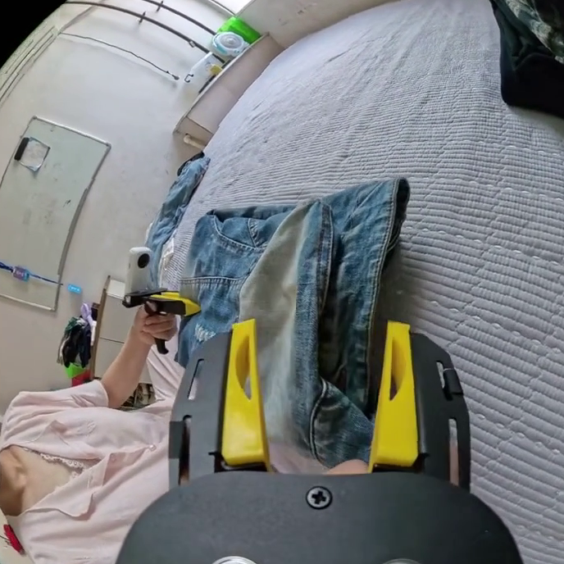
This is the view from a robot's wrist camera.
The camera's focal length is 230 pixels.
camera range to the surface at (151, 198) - 66.8 inches
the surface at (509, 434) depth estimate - 3.3 inches
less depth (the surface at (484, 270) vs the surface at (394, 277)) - the surface at (484, 270)
